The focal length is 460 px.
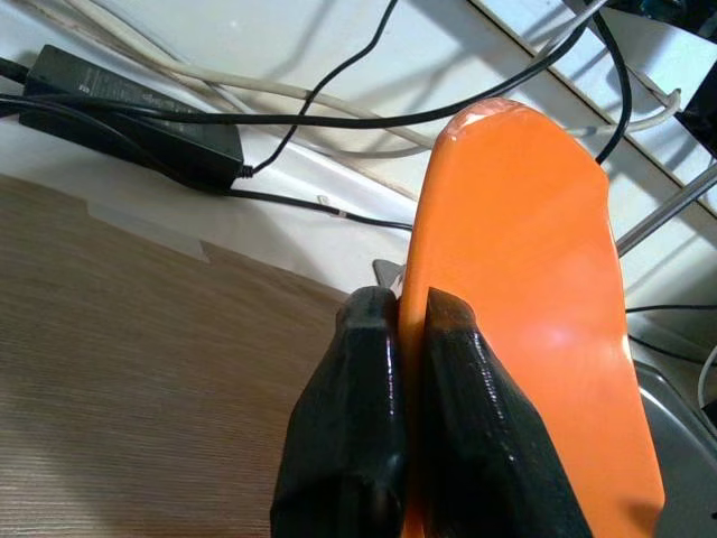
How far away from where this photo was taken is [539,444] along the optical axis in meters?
0.061

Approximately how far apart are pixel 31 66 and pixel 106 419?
22.2 cm

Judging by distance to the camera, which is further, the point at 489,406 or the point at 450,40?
the point at 450,40

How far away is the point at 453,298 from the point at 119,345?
0.592ft

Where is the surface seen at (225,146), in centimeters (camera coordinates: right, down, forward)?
(-10.0, -9.3, 33.3)

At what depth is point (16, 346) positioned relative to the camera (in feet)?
0.594

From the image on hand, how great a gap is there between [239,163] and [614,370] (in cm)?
27.4

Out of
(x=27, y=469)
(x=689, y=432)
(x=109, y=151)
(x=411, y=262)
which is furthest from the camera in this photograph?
(x=689, y=432)

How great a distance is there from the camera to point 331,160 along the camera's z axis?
418mm

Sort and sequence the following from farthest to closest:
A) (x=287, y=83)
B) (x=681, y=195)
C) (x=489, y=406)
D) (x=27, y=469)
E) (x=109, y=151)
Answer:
(x=681, y=195)
(x=287, y=83)
(x=109, y=151)
(x=27, y=469)
(x=489, y=406)

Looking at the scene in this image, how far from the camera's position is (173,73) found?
12.49 inches

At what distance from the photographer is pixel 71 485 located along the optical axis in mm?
158

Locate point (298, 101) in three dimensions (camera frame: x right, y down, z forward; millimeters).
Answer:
(-49, -131, 347)

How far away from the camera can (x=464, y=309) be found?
80 millimetres

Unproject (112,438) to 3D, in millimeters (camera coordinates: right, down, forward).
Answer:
(-97, 65, 176)

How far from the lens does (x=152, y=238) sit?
270 millimetres

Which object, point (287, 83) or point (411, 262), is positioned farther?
point (287, 83)

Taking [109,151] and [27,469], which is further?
[109,151]

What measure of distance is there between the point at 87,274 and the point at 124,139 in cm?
10.7

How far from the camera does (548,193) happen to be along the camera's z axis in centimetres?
15.6

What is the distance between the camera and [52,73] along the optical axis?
27.4 cm

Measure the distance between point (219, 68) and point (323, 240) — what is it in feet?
0.499

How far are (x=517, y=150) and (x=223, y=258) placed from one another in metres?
0.213
